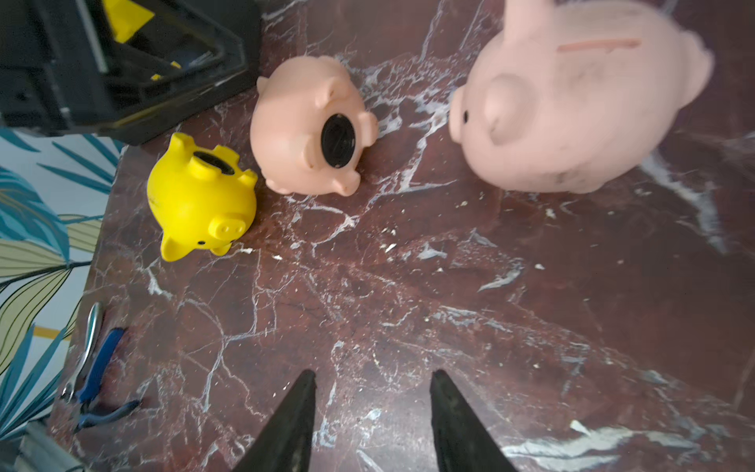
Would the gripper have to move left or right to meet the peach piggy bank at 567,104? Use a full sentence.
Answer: Measured against the claw, the peach piggy bank at 567,104 lies right.
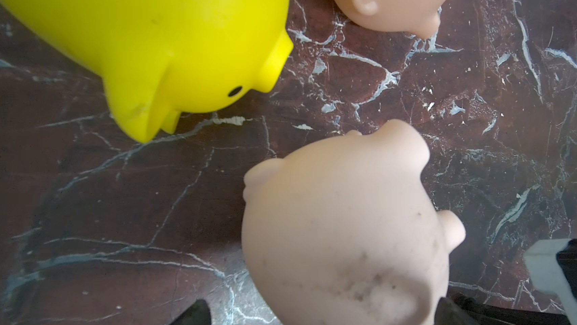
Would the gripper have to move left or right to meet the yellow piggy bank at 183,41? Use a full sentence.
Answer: Measured against the claw, the yellow piggy bank at 183,41 lies left.
